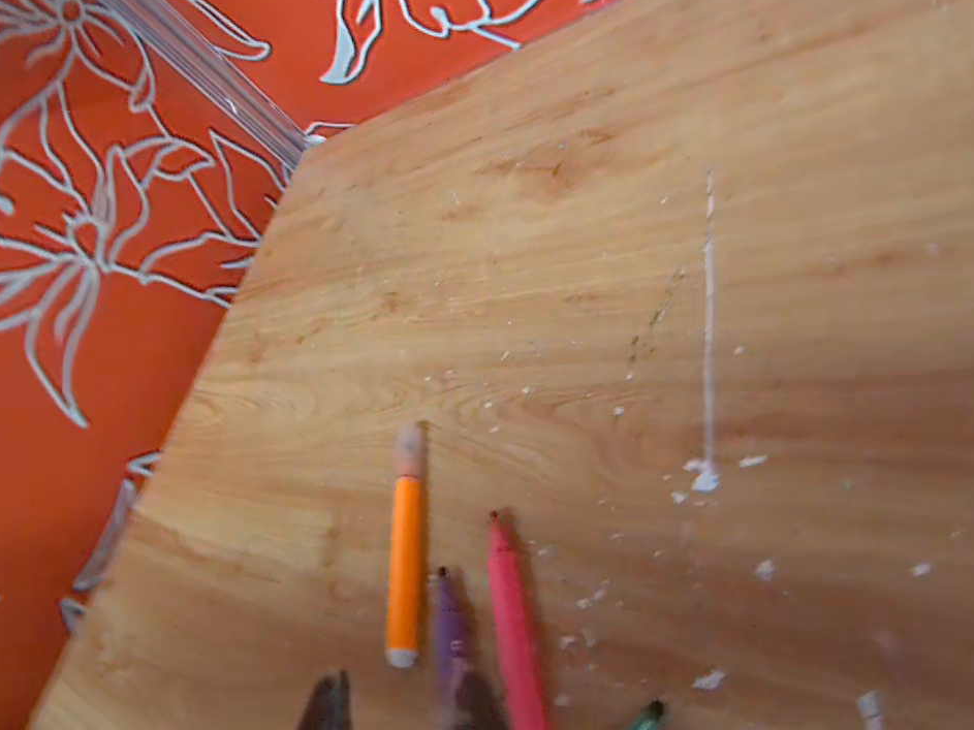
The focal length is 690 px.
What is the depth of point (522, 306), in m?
0.446
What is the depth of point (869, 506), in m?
0.257
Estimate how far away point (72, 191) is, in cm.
72.7
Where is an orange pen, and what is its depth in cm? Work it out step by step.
Pixel: (405, 563)
Edge pixels: (401, 667), (414, 423)
Size in pixels = √((414 - 401)² + (667 - 423)²) = 244 px
Real size ≈ 13.8 cm
Depth = focal length · real size / size in pixels = 690 · 13.8 / 244 = 39.0 cm
